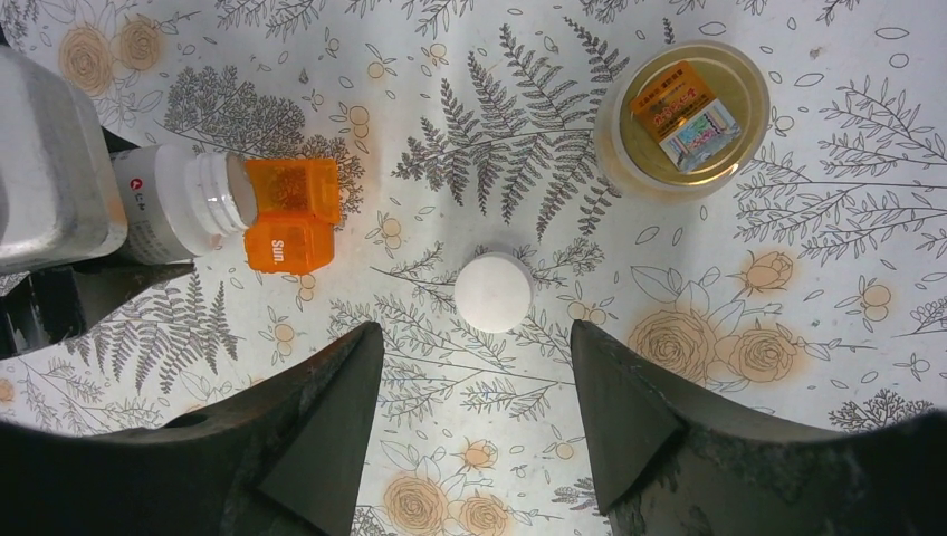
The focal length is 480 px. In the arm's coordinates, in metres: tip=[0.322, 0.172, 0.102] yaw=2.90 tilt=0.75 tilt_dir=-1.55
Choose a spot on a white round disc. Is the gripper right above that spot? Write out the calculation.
White round disc: pixel (495, 279)
Going straight down, the gripper lands at: (521, 282)
Offset right in the picture ≈ -0.013 m
Offset up in the picture ≈ 0.001 m
Picture right, in the arm's axes = (cos(yaw), sin(yaw)) = (cos(2.90), sin(2.90)) = (-0.971, 0.239)
Picture up, in the arm's axes = (-sin(yaw), cos(yaw)) = (-0.239, -0.971)
Move = offset right * picture right + offset up * picture up = -0.013 * (-0.971, 0.239) + 0.001 * (-0.239, -0.971) = (0.012, -0.004) m
Goal = tip + move = (0.322, 0.172) + (0.012, -0.004) = (0.334, 0.168) m
Distance to move = sqrt(0.012^2 + (-0.004)^2) = 0.013 m
Lined up (within 0.02 m)? 0.013 < 0.02, so yes
